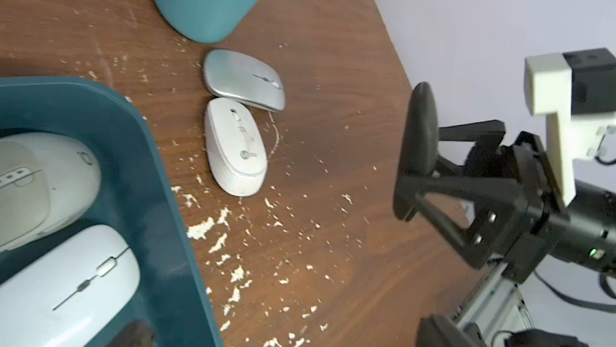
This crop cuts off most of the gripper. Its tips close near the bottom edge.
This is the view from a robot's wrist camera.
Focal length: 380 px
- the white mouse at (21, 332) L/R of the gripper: Left.
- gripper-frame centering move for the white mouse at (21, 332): 5.4 inches left, 3.8 inches down.
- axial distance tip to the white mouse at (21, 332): 2.8 inches.
